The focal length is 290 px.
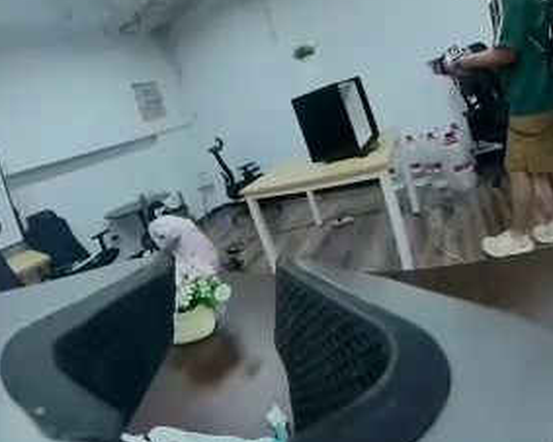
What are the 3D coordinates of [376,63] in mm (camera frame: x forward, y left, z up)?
(2789, -1119, 1585)

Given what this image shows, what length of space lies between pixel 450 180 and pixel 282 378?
2576 millimetres

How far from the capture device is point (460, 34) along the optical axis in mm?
2286

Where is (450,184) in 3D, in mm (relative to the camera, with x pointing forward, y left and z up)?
(2559, -1569, 243)

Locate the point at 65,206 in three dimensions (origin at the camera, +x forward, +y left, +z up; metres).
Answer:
(2.808, 2.287, 0.025)

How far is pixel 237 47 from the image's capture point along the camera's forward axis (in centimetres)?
338.9

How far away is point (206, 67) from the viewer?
372.1cm

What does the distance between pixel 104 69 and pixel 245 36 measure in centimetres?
194.3

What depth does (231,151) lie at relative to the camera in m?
4.159

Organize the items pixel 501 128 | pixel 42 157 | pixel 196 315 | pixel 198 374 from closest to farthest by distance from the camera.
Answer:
pixel 198 374 → pixel 196 315 → pixel 501 128 → pixel 42 157

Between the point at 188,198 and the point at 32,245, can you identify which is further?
the point at 188,198

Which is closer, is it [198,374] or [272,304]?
[198,374]

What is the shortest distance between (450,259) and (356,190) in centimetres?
177.7

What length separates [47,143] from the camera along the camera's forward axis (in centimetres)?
256.0

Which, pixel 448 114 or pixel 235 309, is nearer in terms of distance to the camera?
pixel 235 309

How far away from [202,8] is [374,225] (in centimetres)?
357.8

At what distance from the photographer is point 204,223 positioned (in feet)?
13.872

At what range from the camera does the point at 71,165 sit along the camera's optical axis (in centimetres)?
283.3

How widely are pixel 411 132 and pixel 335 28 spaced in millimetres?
1409

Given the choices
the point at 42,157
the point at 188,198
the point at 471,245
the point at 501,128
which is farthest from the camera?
the point at 188,198

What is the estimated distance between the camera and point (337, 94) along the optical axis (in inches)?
67.25

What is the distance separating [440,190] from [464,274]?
2380 millimetres

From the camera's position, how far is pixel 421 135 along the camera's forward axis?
8.838 ft
